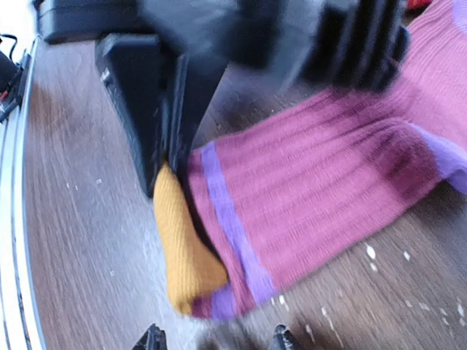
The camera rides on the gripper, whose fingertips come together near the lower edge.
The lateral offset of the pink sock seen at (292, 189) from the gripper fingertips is 0.034 metres to the right.
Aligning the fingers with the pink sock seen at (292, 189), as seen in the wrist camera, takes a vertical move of 0.040 metres up.
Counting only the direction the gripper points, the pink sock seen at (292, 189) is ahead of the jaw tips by 0.047 metres.
